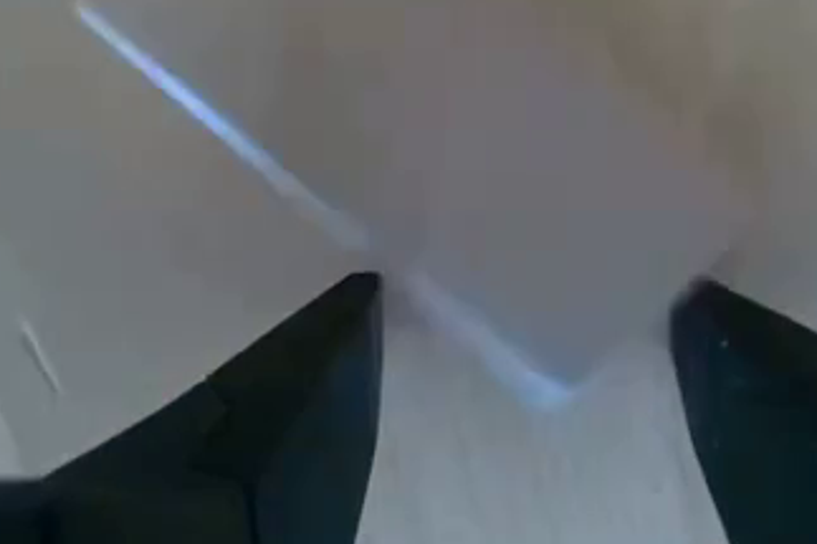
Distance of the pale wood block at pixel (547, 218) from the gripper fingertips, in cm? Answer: It measures 1.4 centimeters.
